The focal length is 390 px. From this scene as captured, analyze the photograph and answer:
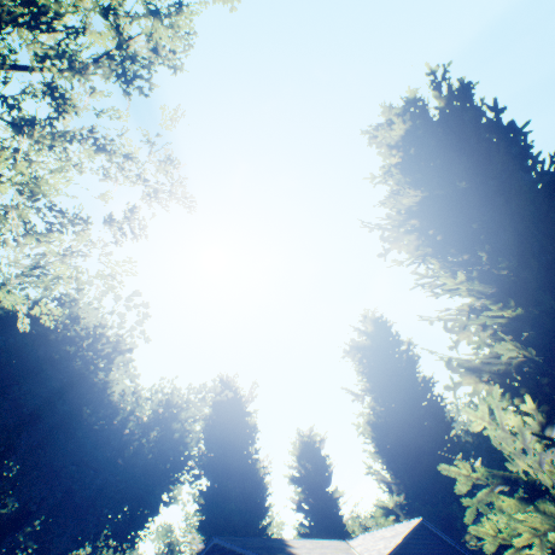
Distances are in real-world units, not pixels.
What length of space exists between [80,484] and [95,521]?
247 inches

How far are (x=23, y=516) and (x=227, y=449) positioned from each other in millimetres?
14765

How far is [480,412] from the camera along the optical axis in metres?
6.12

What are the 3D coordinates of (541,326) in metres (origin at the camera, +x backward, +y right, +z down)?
(-6.98, 4.69, 0.85)

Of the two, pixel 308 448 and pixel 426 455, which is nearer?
pixel 426 455

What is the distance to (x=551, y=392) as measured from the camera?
6.95 m

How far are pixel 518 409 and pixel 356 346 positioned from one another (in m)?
31.0

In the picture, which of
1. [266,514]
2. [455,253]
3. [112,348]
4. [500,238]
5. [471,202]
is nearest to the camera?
[500,238]

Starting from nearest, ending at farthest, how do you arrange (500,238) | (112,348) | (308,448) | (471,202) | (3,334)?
1. (500,238)
2. (471,202)
3. (3,334)
4. (112,348)
5. (308,448)

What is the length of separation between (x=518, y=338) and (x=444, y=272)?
2264mm

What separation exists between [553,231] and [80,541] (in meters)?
33.1

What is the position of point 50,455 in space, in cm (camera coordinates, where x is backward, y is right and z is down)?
(-2487, -1447, 1124)

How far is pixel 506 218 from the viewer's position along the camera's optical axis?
789 centimetres

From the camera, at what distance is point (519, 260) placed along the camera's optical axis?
7.90m

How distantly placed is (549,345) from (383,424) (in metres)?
26.5

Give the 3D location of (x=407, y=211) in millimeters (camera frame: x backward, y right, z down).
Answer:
(-10088, 3392, -1749)

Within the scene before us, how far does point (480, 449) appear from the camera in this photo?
254 feet

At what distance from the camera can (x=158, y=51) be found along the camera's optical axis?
6824mm

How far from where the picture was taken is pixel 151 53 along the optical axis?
22.5 feet

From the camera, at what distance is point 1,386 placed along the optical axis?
27.5 meters

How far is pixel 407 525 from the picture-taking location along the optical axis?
890 inches

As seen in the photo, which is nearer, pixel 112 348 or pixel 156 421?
pixel 156 421

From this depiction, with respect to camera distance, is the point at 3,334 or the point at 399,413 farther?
the point at 399,413
